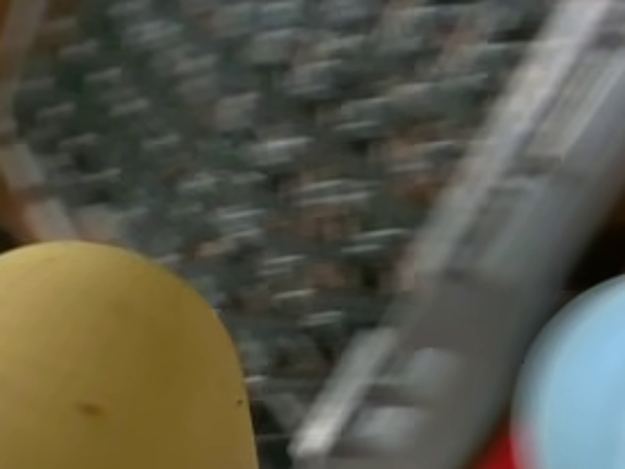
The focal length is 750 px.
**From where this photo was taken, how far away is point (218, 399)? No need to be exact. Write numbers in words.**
One hundred seven millimetres.

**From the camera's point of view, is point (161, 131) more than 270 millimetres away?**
Yes.

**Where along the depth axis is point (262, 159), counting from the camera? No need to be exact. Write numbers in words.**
Four hundred seventy-five millimetres.

